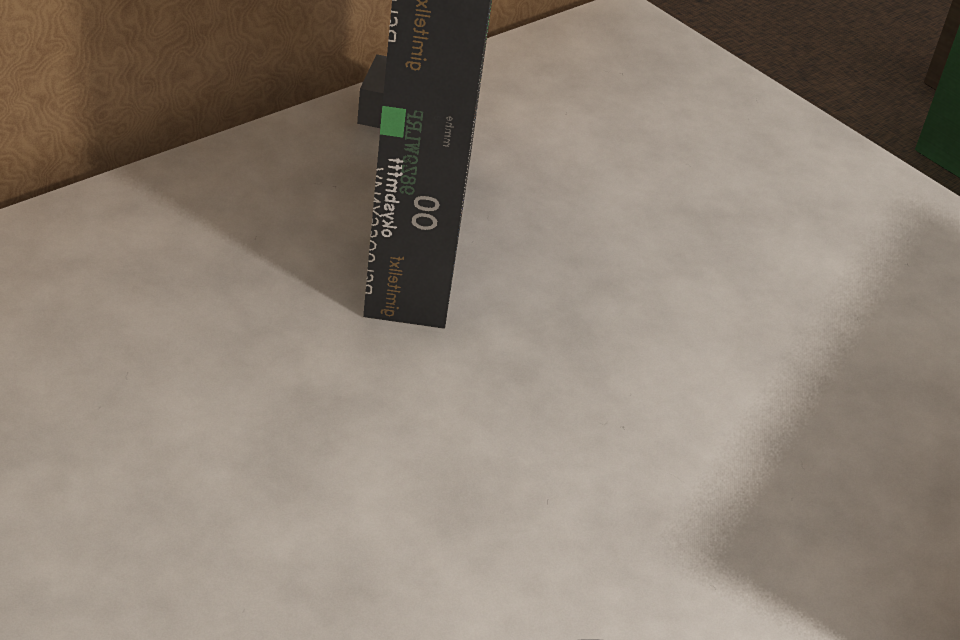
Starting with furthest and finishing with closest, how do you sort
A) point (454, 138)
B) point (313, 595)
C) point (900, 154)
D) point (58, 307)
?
1. point (900, 154)
2. point (58, 307)
3. point (454, 138)
4. point (313, 595)

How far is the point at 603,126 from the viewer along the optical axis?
1.198 metres

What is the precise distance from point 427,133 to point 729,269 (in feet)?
0.913

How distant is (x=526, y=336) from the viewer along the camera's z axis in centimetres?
100.2

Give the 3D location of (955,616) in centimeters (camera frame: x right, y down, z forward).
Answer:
(26.2, 16.4, 86.6)

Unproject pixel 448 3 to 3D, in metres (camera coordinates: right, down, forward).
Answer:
(-0.017, -0.171, 0.848)

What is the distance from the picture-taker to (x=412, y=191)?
0.930m

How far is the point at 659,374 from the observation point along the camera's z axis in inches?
38.95

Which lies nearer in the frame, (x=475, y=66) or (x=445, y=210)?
(x=475, y=66)

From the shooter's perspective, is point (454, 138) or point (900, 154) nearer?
point (454, 138)

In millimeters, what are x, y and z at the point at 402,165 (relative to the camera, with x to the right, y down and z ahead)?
(-45, -90, 919)

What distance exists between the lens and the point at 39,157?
1068mm

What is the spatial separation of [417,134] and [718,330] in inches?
10.08

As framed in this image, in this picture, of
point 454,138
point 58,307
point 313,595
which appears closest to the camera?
point 313,595

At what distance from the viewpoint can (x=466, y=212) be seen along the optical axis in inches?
43.08

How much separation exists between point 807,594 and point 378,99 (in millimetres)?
490

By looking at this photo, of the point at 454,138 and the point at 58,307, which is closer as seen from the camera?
the point at 454,138

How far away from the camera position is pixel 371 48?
1229mm

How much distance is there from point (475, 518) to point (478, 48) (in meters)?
0.261

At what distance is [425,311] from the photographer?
98.9cm

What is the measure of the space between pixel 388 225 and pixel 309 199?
0.152 m

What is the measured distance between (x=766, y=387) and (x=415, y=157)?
27.0cm

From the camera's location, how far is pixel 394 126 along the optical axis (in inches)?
35.49
